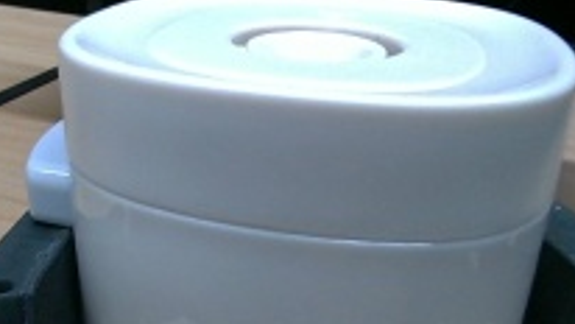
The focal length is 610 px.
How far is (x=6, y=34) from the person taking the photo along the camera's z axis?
1.914ft

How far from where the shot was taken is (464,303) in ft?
0.22

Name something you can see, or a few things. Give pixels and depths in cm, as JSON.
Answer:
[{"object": "container", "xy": [319, 249], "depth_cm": 6.0}]

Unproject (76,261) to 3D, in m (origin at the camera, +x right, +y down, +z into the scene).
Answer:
(-0.028, 0.013, 0.079)

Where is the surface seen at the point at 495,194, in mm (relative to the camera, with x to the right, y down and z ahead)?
(21, 3, 62)

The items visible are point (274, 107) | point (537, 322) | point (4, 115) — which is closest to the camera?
point (274, 107)

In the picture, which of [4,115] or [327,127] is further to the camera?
[4,115]

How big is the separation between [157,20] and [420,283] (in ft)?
0.15

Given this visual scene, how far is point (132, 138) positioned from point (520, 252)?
0.04 m

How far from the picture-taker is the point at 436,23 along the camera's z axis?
3.26 inches

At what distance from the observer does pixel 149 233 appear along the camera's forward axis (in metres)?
0.06

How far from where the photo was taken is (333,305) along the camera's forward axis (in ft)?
0.20

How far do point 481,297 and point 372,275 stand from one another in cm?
1.5

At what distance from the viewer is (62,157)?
0.258 ft

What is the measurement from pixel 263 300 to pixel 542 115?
3.3 centimetres

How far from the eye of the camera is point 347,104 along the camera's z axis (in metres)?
0.06

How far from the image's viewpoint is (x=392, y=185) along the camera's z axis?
58mm
